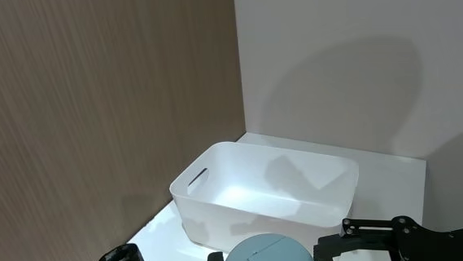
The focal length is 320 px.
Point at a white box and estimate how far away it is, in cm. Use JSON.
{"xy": [241, 191], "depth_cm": 70.8}
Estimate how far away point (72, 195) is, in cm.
49.1
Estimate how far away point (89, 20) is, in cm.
46.5
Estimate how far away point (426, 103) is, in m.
0.70
